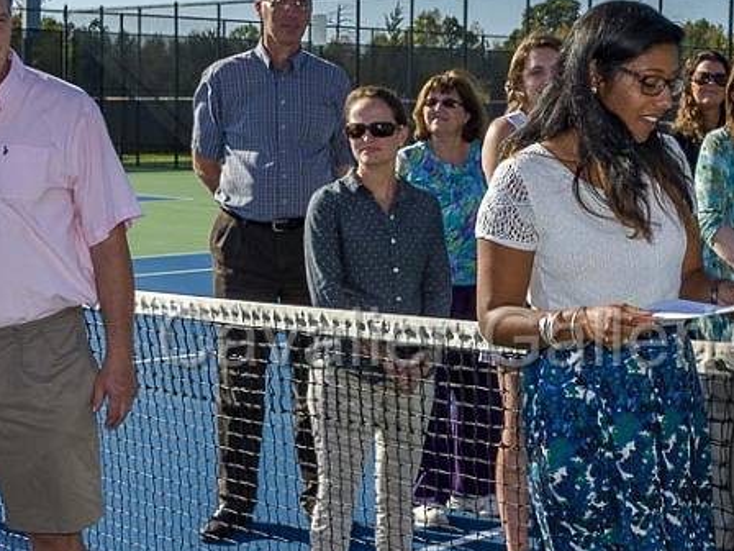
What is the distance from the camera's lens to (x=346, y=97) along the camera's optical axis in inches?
279

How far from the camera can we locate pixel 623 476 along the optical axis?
3604 mm

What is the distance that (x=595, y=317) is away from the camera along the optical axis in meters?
3.43

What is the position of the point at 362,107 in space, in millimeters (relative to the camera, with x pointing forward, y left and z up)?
(5799, 13, 603)

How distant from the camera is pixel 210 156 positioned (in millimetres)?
7522

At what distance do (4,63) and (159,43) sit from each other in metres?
33.2

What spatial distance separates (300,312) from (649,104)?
186 cm

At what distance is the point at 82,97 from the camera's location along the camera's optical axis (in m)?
4.78

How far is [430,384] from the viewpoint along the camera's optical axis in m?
5.61

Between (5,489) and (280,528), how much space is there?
2.54 metres

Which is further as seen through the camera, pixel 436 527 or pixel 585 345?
pixel 436 527

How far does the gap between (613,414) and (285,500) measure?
4.25 metres

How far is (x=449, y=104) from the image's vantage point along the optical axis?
7.13 m

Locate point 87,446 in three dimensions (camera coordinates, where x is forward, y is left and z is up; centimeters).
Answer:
(480, 83, -51)

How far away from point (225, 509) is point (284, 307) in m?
2.03

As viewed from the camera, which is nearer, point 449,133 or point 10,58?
point 10,58

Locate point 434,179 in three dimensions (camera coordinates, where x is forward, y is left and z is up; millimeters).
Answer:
(7259, -309, 433)

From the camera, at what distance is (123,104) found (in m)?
37.6

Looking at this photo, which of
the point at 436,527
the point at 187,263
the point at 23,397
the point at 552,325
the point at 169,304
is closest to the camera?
the point at 552,325

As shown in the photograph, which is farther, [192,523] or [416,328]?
[192,523]

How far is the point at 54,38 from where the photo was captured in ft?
122

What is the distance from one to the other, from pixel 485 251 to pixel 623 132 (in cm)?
43

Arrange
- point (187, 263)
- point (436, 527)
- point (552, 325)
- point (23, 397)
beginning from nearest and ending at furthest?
point (552, 325)
point (23, 397)
point (436, 527)
point (187, 263)
